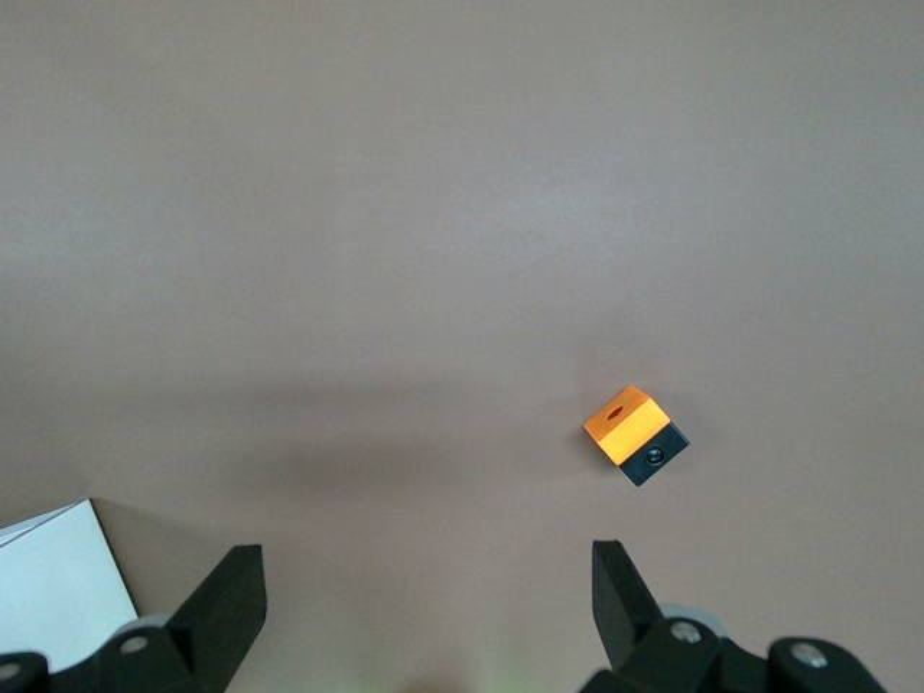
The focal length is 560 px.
Is the orange block at column 634, row 432 on the left or right of the gripper as seen in the photo? Tell me briefly. -> Looks like right.
What's the along-axis gap between the gripper tips and the orange block at column 634, row 432 (centimeters)? Tell me briefly. -> Close to 39.4 centimetres.
